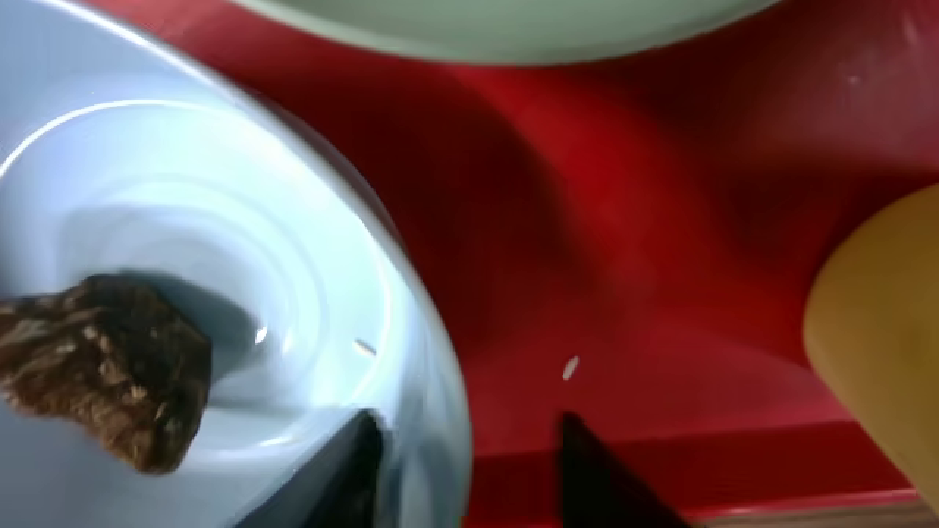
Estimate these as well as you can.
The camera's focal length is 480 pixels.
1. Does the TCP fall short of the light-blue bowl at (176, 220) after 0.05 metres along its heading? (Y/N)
N
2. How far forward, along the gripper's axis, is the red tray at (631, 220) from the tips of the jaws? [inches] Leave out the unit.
1.1
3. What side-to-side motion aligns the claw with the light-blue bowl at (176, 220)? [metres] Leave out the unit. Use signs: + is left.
0.062
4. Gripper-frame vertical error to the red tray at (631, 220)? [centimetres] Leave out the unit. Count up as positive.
3.5
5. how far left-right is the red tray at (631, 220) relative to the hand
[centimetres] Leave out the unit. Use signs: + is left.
-3.7
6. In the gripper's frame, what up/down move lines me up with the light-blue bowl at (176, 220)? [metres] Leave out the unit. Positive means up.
0.036
